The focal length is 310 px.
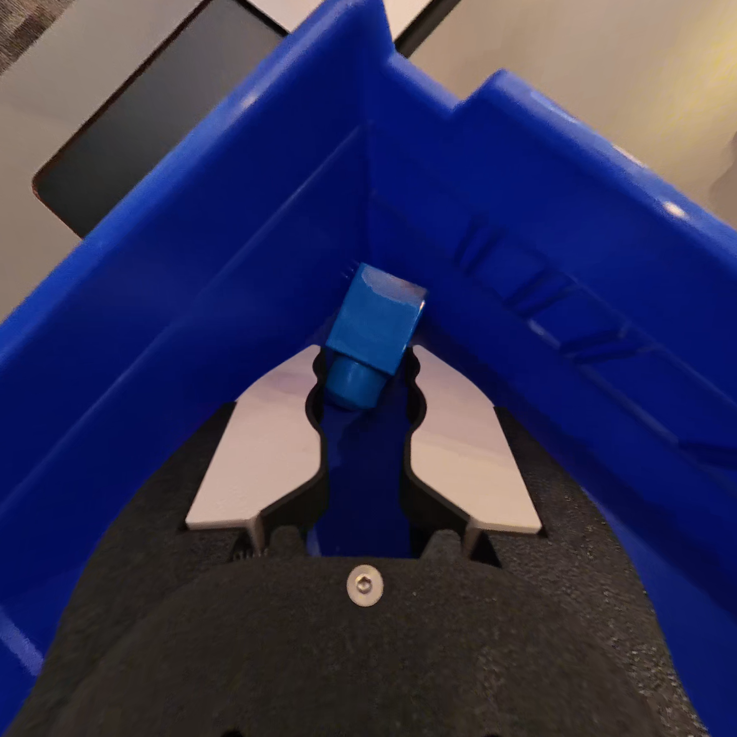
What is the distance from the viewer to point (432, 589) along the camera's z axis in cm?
4.9

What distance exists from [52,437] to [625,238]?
5.32 inches

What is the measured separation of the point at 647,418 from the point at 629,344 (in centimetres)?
3.5

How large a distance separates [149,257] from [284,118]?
0.135 ft

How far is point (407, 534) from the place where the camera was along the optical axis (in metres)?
0.150

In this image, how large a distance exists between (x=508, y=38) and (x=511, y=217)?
178mm

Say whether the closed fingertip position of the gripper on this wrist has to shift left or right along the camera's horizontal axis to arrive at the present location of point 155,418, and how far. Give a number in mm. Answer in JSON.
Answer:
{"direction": "left", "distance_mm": 70}

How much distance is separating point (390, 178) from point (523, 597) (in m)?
0.105

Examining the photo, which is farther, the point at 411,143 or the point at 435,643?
the point at 411,143

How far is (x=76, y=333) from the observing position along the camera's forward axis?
6.2 centimetres

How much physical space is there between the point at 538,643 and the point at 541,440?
12.3 centimetres

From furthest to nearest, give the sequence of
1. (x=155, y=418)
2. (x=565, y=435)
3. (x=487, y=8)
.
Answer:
(x=487, y=8) > (x=565, y=435) > (x=155, y=418)

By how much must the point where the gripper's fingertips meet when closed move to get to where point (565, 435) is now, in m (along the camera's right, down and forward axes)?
(0.096, 0.041, 0.006)

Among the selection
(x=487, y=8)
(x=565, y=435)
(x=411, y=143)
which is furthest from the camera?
(x=487, y=8)

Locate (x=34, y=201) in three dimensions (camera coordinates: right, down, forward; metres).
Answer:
(-0.189, -0.095, 0.175)

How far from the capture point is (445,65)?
0.559ft

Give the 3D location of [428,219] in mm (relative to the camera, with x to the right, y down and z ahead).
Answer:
(19, -46, 96)

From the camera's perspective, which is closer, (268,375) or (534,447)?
(534,447)

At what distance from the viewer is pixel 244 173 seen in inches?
2.69

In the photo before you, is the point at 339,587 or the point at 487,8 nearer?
the point at 339,587

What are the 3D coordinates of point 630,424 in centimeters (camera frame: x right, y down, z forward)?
(9.1, 1.9, 10.7)

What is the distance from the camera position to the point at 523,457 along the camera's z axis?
0.254 feet

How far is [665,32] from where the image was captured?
16.5 centimetres

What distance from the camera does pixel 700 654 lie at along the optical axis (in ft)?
0.456

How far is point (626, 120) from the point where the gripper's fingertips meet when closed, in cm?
18.4

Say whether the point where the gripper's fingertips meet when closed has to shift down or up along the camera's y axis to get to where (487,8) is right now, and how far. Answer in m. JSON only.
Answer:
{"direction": "up", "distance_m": 0.192}

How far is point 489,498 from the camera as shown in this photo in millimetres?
67
